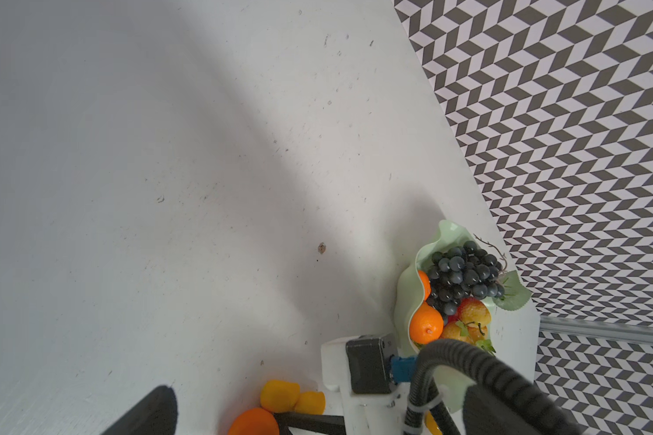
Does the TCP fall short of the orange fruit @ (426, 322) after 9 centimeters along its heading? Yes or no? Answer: yes
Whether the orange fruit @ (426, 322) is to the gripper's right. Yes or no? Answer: yes
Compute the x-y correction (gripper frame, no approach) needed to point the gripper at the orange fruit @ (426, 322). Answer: 13.8 centimeters right, 15.5 centimeters down
